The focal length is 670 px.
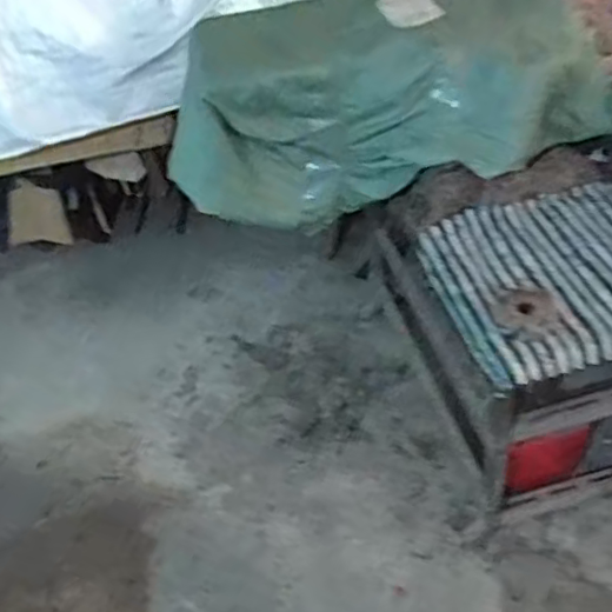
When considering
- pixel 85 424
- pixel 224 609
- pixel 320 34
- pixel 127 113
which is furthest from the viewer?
pixel 85 424

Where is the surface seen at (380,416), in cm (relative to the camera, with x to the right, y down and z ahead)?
(20.6, 30.2, 185.4)

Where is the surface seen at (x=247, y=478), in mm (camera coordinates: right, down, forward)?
(-149, 443, 1761)

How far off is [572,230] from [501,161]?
17.1 cm

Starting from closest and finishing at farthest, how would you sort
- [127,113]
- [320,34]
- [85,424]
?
1. [320,34]
2. [127,113]
3. [85,424]

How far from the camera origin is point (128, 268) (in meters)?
2.28

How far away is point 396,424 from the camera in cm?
182.4

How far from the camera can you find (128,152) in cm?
190.6

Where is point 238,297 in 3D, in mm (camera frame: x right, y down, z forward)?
(-220, -30, 2215)

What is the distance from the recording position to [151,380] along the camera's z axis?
2.07 metres

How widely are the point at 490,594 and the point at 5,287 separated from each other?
5.714ft

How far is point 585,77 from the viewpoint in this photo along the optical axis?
1.22 m

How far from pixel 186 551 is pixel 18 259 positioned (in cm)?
122.2

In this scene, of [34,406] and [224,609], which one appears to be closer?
[224,609]

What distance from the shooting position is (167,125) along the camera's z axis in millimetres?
1792

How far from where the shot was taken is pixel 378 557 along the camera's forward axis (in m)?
1.55

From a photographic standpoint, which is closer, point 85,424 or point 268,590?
point 268,590

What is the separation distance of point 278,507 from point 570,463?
0.74 meters

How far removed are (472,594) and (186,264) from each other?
1368 mm

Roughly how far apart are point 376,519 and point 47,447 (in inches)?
34.57

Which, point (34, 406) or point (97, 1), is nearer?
point (97, 1)

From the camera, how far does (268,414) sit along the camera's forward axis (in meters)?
1.86

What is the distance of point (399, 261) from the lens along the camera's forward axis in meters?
1.68
